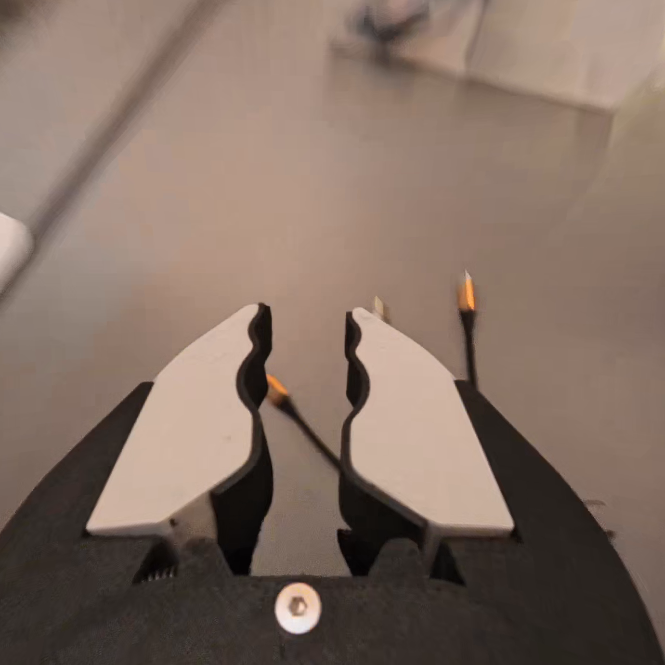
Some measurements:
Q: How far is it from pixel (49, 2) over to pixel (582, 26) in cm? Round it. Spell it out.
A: fifty-three centimetres
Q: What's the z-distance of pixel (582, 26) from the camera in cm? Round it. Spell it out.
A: thirty-one centimetres
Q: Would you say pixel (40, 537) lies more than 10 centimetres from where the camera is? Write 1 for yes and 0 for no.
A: 0
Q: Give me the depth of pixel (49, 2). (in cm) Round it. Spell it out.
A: forty-two centimetres
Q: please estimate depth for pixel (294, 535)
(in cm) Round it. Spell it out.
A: twenty-four centimetres
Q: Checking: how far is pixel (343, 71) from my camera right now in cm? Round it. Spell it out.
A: thirty-eight centimetres
